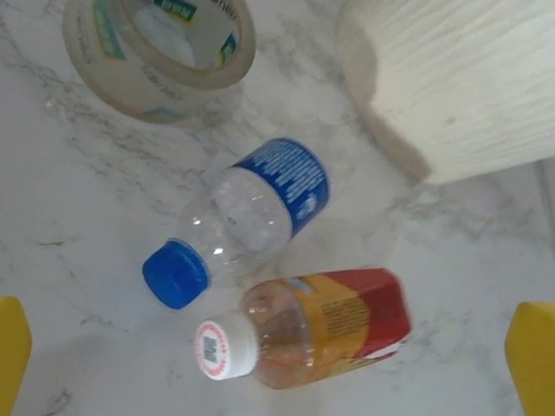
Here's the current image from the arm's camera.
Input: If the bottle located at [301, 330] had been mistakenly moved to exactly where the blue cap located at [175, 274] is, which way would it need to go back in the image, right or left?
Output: right
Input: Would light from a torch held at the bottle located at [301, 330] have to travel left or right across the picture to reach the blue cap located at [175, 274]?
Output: left
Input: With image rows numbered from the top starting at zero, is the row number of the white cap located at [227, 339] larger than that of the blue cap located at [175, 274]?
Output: yes
